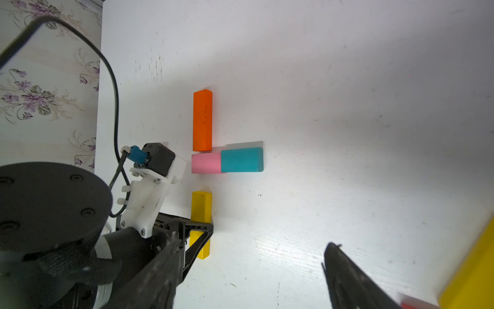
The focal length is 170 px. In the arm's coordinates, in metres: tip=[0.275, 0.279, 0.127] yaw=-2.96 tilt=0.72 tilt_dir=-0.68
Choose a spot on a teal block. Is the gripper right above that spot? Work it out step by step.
Teal block: at (239, 160)
Going straight down, the gripper lands at: (303, 208)
Offset right in the image ≈ -0.076 m
Offset up in the image ≈ 0.051 m
Image right, in the arm's axes = (cos(yaw), sin(yaw)) = (cos(-2.96), sin(-2.96)) = (-0.984, -0.181)
Image up, in the arm's axes = (-sin(yaw), cos(yaw)) = (0.181, -0.984)
Move = offset right · image right + offset up · image up = -0.076 · (-0.984, -0.181) + 0.051 · (0.181, -0.984) = (0.084, -0.036) m
Target = tip + move = (0.275, 0.279) + (0.084, -0.036) = (0.359, 0.243) m
Distance to move = √(0.084² + (-0.036)²) = 0.091 m
Lined up (within 0.02 m)? 0.091 ≥ 0.02, so no
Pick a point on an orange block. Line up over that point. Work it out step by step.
Orange block: at (203, 97)
Going straight down, the gripper lands at: (303, 208)
Offset right in the image ≈ -0.142 m
Offset up in the image ≈ 0.141 m
Image right, in the arm's axes = (cos(yaw), sin(yaw)) = (cos(-2.96), sin(-2.96)) = (-0.984, -0.181)
Image up, in the arm's axes = (-sin(yaw), cos(yaw)) = (0.181, -0.984)
Move = offset right · image right + offset up · image up = -0.142 · (-0.984, -0.181) + 0.141 · (0.181, -0.984) = (0.165, -0.113) m
Target = tip + move = (0.275, 0.279) + (0.165, -0.113) = (0.440, 0.166) m
Distance to move = √(0.165² + (-0.113)²) = 0.200 m
Lined up before moving (within 0.02 m)? 0.200 ≥ 0.02, so no
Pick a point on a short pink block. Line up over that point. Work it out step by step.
Short pink block: at (206, 162)
Going straight down, the gripper lands at: (303, 208)
Offset right in the image ≈ -0.132 m
Offset up in the image ≈ 0.049 m
Image right, in the arm's axes = (cos(yaw), sin(yaw)) = (cos(-2.96), sin(-2.96)) = (-0.984, -0.181)
Image up, in the arm's axes = (-sin(yaw), cos(yaw)) = (0.181, -0.984)
Move = offset right · image right + offset up · image up = -0.132 · (-0.984, -0.181) + 0.049 · (0.181, -0.984) = (0.139, -0.024) m
Target = tip + move = (0.275, 0.279) + (0.139, -0.024) = (0.414, 0.255) m
Distance to move = √(0.139² + (-0.024)²) = 0.141 m
Lined up before moving (within 0.02 m)? 0.141 ≥ 0.02, so no
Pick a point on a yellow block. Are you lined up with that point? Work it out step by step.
Yellow block: at (201, 197)
Going straight down, the gripper lands at: (303, 208)
Offset right in the image ≈ -0.145 m
Offset up in the image ≈ -0.001 m
Image right, in the arm's axes = (cos(yaw), sin(yaw)) = (cos(-2.96), sin(-2.96)) = (-0.984, -0.181)
Image up, in the arm's axes = (-sin(yaw), cos(yaw)) = (0.181, -0.984)
Move = offset right · image right + offset up · image up = -0.145 · (-0.984, -0.181) + (-0.001) · (0.181, -0.984) = (0.142, 0.027) m
Target = tip + move = (0.275, 0.279) + (0.142, 0.027) = (0.417, 0.306) m
Distance to move = √(0.142² + 0.027²) = 0.145 m
Lined up (within 0.02 m)? 0.145 ≥ 0.02, so no
